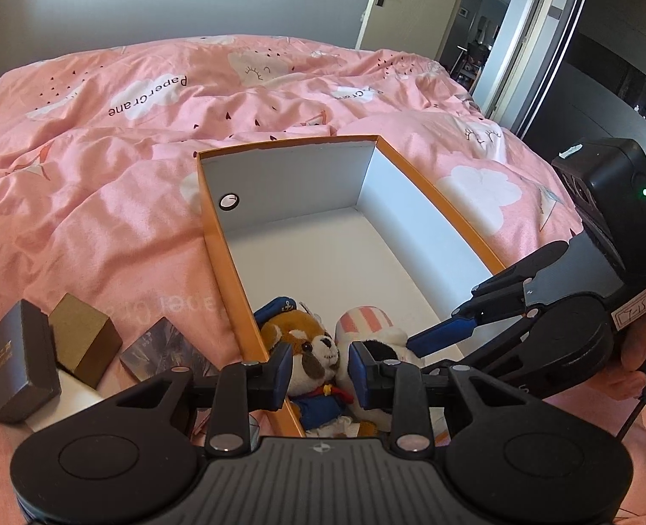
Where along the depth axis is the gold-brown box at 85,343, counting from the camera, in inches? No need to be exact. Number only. 7
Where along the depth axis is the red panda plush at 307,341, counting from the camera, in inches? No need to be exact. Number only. 8
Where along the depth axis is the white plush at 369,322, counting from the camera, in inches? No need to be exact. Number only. 10
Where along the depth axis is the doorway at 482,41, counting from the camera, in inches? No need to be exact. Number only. 89
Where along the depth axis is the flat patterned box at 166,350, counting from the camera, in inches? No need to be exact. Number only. 9
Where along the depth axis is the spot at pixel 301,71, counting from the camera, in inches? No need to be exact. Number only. 29
